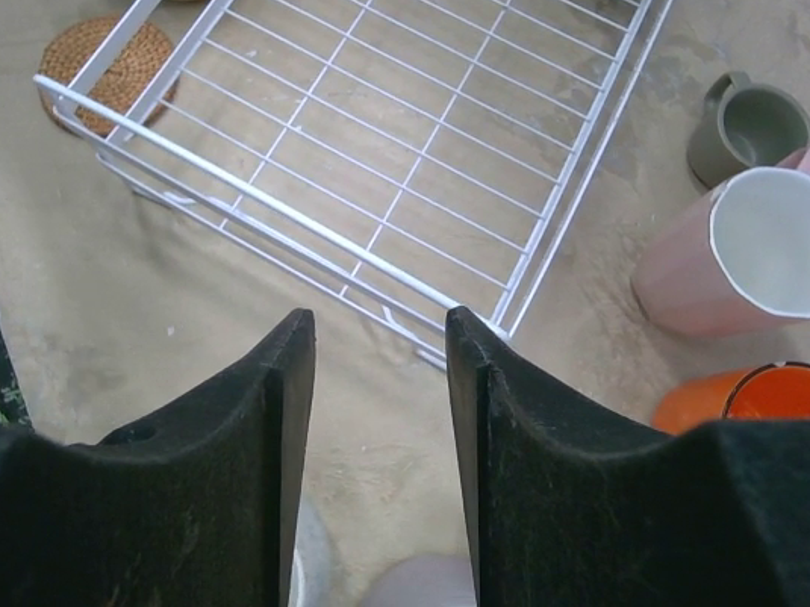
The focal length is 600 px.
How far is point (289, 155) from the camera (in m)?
0.421
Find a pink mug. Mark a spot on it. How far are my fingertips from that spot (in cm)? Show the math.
Where the fingertips would meet: at (379, 318), depth: about 15.0 cm
Pink mug: at (759, 255), depth: about 35.2 cm
Ahead = object depth - fingertip depth = 35.2 - 15.0 = 20.2 cm
Right of the fingertips: about 22.6 cm
Down from the fingertips: about -1.6 cm
Distance = sqrt(ahead^2 + right^2 + down^2) = sqrt(20.2^2 + 22.6^2 + (-1.6)^2) = 30.4 cm
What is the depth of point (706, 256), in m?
0.304
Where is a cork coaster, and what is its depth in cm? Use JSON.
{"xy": [68, 50], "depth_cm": 42.9}
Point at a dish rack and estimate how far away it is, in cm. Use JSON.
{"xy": [406, 79], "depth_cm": 44.3}
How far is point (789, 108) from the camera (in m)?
0.397
